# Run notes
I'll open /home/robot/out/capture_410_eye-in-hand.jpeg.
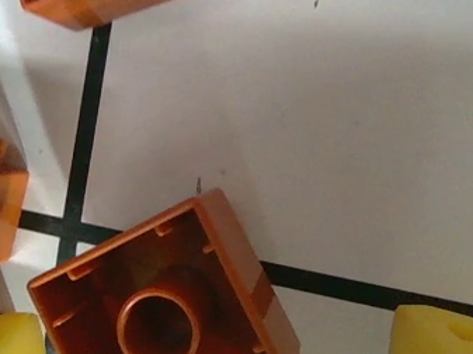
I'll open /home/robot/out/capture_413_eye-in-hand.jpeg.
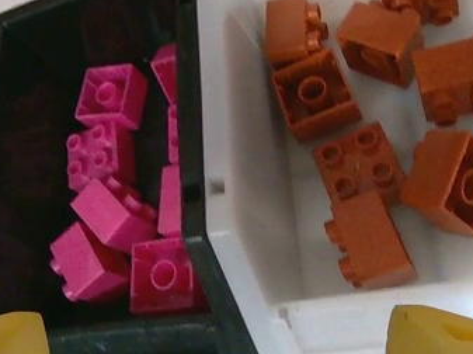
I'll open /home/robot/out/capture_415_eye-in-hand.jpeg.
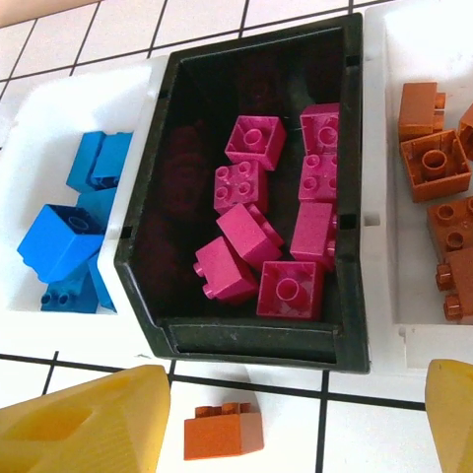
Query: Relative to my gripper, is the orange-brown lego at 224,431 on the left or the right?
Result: Left.
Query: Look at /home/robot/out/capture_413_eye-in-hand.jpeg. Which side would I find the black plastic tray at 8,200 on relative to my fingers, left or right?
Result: Left.
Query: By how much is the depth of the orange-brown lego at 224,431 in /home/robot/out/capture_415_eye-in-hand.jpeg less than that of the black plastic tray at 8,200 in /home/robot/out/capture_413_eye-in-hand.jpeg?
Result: 7.0 centimeters.
